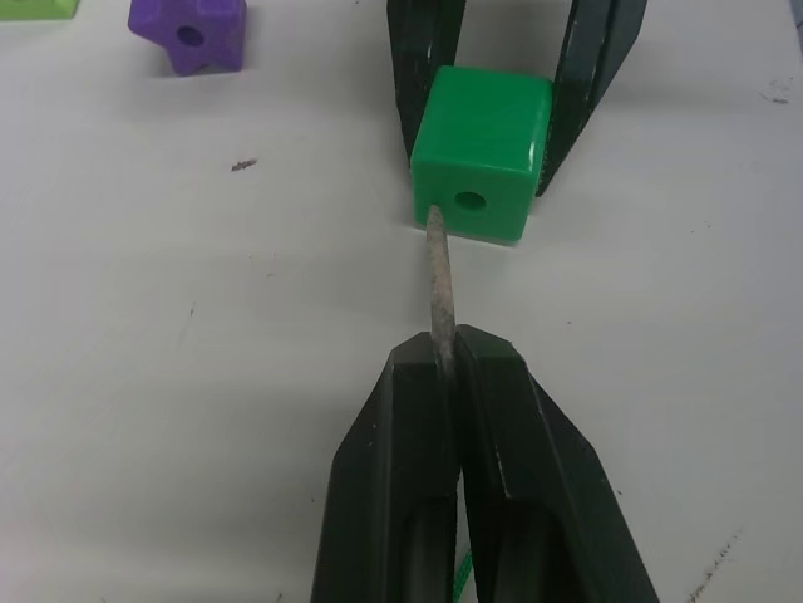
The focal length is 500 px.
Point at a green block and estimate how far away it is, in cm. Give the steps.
Position in the image: (478, 153)
Edge pixels: (464, 233), (491, 71)
Span in pixels = √((491 - 464)² + (233 - 71)²) = 164 px
Real span ≈ 3.9 cm
Depth = focal length · real span / span in pixels = 500 · 3.9 / 164 = 11.9 cm
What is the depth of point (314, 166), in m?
0.144
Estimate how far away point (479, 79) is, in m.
0.115
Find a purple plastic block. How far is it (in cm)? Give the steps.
Position in the image: (202, 32)
Edge pixels: (146, 37), (244, 37)
Span in pixels = 244 - 146 = 98 px
Real span ≈ 2.9 cm
Depth = focal length · real span / span in pixels = 500 · 2.9 / 98 = 14.8 cm
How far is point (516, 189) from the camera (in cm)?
11.1
